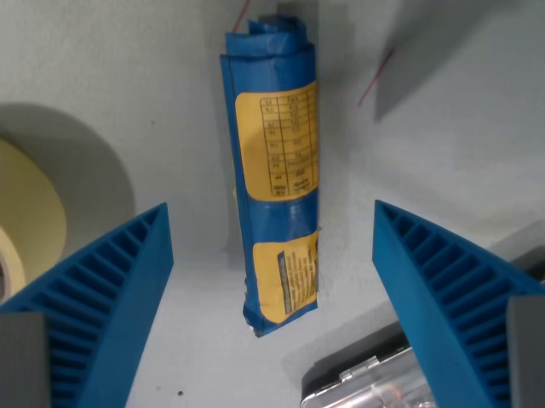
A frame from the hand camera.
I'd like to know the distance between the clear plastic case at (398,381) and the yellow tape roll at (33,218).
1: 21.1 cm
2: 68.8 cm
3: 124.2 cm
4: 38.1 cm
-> 1
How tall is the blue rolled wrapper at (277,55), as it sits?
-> 3.0 cm
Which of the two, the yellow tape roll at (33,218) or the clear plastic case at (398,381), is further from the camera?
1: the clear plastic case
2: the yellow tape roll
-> 1
